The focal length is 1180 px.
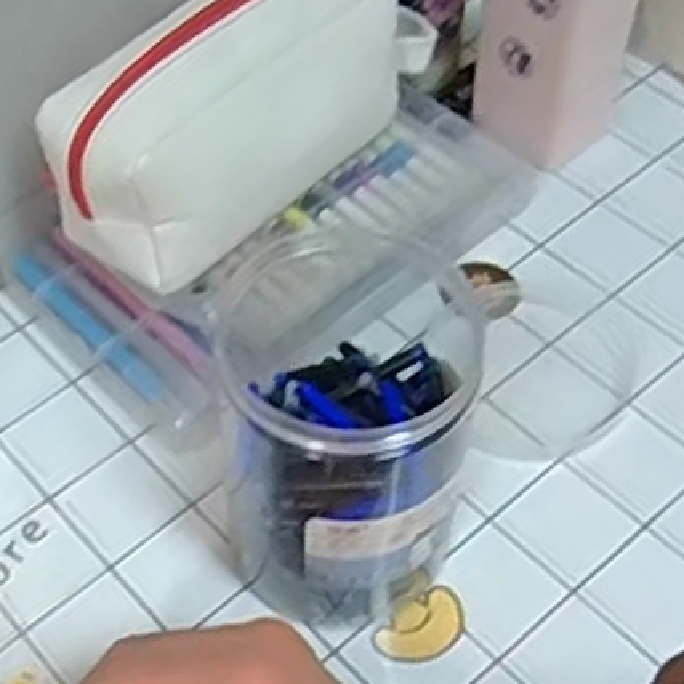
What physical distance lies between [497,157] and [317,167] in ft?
0.492

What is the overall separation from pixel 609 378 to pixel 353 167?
0.171 meters

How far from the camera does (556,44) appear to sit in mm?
635

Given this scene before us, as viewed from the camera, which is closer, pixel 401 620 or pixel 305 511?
pixel 305 511

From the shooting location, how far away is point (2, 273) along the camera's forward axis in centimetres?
63.1

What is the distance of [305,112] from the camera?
57.9cm

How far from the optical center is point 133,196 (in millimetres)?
517

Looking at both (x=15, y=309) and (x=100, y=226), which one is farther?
(x=15, y=309)

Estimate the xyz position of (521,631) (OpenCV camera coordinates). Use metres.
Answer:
(0.078, 0.127, 0.521)

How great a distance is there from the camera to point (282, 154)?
57.0 centimetres

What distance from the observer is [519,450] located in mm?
578

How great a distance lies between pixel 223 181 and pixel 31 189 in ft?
0.451

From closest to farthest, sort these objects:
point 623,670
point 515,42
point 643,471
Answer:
point 623,670, point 643,471, point 515,42

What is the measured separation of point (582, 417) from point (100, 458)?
23.8cm

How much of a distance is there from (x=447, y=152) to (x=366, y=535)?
0.831ft

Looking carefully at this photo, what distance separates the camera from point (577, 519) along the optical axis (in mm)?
555

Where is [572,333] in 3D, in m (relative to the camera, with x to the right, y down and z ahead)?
(0.118, -0.004, 0.621)

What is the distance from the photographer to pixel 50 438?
0.575 m

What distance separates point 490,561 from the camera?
21.33 inches

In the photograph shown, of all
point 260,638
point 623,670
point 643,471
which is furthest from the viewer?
point 643,471

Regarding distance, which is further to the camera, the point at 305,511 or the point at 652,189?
the point at 652,189

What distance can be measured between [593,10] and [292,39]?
162mm

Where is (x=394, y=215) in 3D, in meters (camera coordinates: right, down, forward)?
(0.027, -0.065, 0.612)
